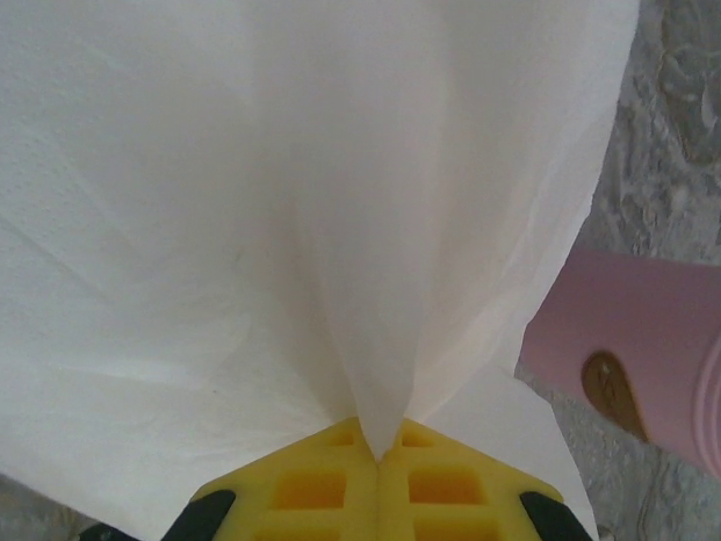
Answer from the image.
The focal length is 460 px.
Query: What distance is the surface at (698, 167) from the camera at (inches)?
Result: ~13.7 in
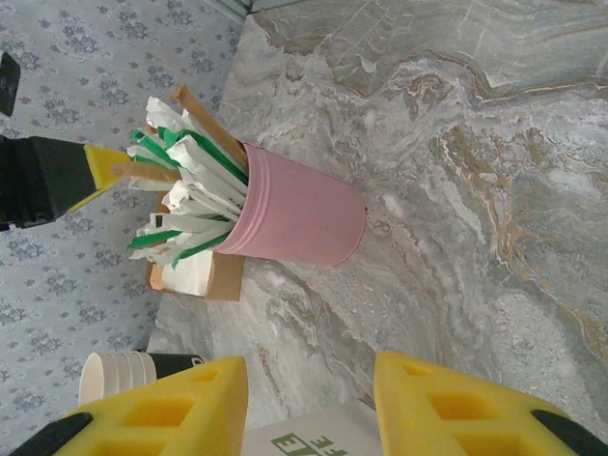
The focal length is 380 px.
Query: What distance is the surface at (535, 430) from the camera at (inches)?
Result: ~2.2 in
